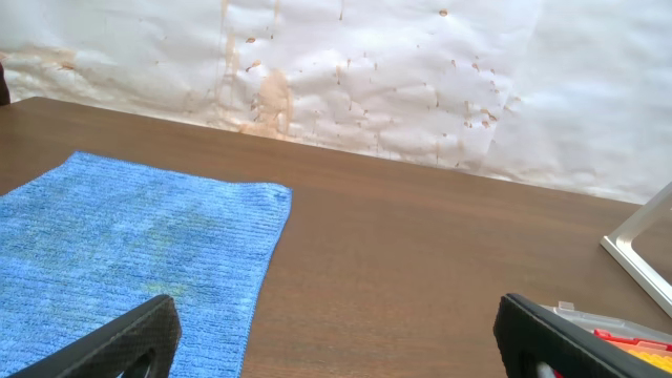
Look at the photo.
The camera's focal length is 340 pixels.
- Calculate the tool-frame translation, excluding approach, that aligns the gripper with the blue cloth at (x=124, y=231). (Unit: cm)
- left 22.4 cm and down 12.0 cm
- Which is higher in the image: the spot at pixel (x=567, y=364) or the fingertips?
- the fingertips
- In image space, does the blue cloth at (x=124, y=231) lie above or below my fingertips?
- above
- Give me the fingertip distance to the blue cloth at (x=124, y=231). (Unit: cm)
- 32.8 cm
